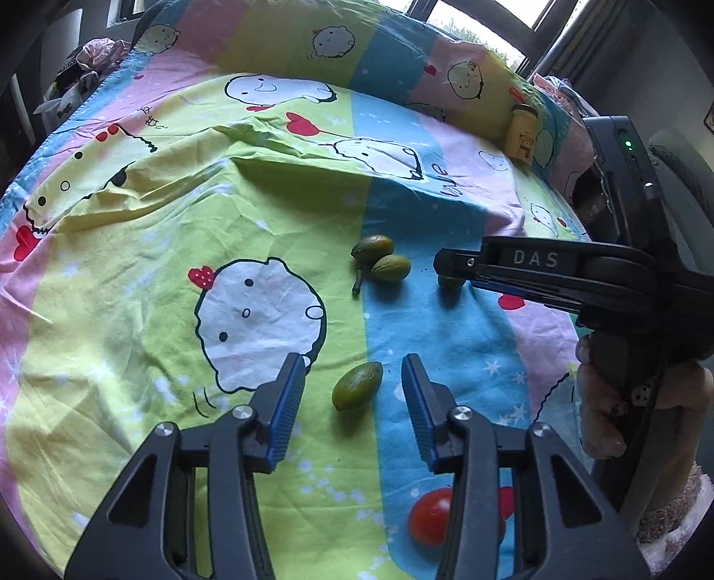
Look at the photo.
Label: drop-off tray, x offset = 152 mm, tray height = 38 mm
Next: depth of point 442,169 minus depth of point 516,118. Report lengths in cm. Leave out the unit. -13.4
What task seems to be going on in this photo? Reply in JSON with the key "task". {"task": "picking up small fruits from a patterned sheet with grippers"}
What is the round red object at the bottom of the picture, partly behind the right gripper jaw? It looks like a small red tomato.
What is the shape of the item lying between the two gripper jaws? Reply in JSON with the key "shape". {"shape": "oval"}
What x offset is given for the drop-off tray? The x offset for the drop-off tray is 152 mm.
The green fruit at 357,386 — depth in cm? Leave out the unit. 12.2
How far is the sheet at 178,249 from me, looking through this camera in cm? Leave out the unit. 11.6
